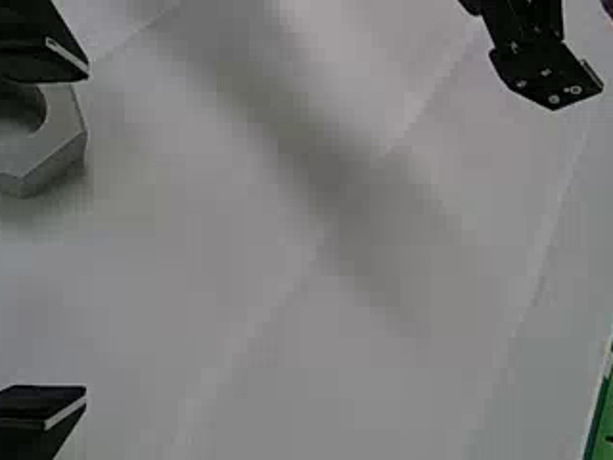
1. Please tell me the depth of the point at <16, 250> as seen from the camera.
In camera coordinates, the point at <16, 250> has a depth of 278 mm.
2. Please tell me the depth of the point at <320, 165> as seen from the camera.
In camera coordinates, the point at <320, 165> has a depth of 420 mm.
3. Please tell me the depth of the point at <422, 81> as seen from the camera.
In camera coordinates, the point at <422, 81> has a depth of 523 mm.
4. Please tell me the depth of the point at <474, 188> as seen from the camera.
In camera coordinates, the point at <474, 188> has a depth of 538 mm.
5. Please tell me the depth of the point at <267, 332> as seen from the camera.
In camera coordinates, the point at <267, 332> has a depth of 360 mm.
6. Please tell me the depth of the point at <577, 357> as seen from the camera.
In camera coordinates, the point at <577, 357> has a depth of 596 mm.
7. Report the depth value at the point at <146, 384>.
From the viewpoint of this photo, the point at <146, 384> is 304 mm away.
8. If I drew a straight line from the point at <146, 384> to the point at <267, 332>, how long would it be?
The point at <146, 384> and the point at <267, 332> sit about 106 mm from each other.
